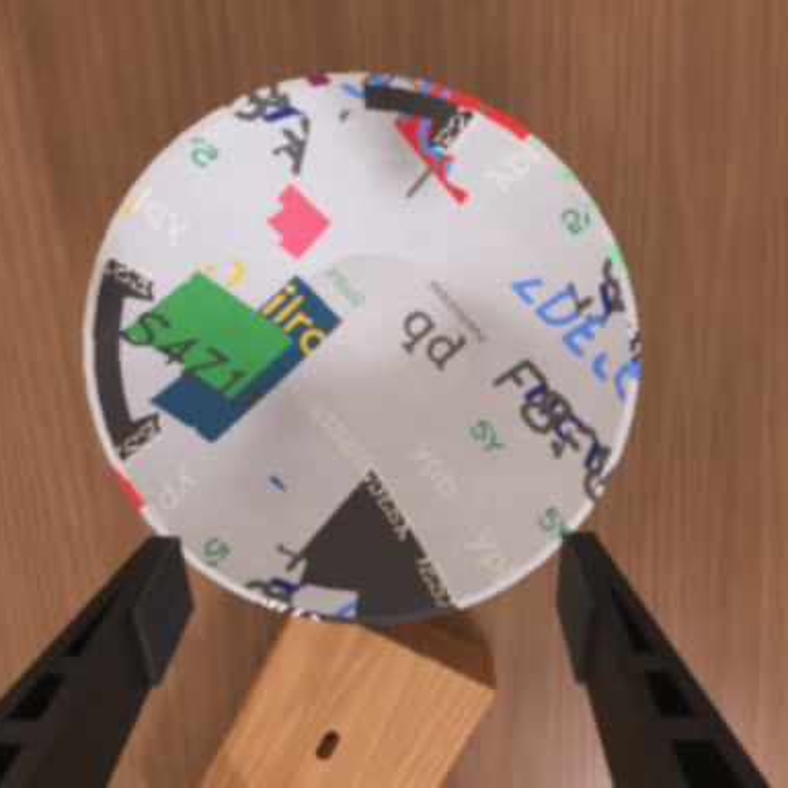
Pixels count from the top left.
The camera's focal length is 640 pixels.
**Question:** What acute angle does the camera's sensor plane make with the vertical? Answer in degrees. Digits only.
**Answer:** 78

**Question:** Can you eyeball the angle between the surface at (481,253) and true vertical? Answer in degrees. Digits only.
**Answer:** 45

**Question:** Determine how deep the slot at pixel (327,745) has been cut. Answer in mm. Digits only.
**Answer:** 8

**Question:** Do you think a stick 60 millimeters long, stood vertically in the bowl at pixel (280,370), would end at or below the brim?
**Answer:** no

